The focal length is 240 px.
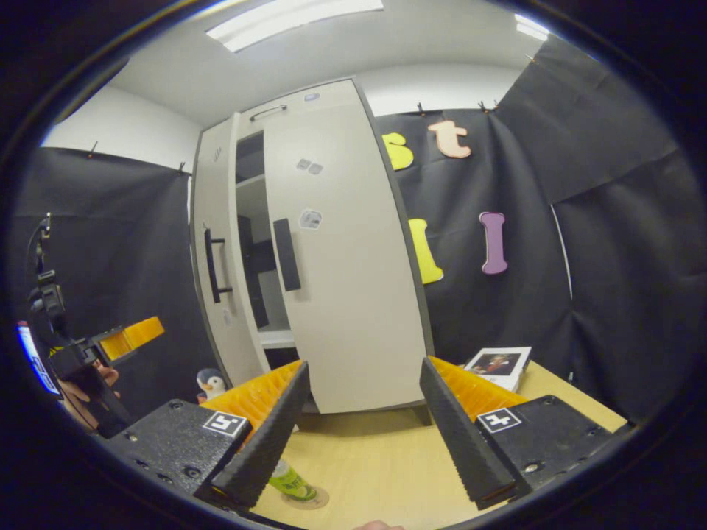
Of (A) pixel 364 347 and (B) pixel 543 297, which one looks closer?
(A) pixel 364 347

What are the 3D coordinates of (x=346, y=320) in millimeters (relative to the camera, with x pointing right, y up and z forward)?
(-14, -122, 446)

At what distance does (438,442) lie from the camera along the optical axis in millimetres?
380

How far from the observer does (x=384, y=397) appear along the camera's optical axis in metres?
0.434

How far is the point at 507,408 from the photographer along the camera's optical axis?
6.3cm

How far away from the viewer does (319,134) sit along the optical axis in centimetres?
47.7

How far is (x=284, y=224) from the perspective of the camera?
461mm

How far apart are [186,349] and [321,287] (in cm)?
72.4

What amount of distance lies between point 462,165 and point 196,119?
225.7cm

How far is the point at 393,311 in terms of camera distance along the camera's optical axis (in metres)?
0.440

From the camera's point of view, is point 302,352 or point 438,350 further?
point 438,350

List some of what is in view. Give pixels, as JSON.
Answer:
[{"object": "round coaster", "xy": [320, 499]}]

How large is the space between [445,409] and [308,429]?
2.243 ft

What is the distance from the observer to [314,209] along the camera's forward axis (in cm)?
46.0

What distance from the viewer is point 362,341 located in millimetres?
442

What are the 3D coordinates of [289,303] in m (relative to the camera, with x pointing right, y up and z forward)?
(-0.128, -0.087, 0.457)

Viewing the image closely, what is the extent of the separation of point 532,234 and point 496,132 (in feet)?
2.000

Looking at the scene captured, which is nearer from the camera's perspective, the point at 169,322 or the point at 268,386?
the point at 268,386
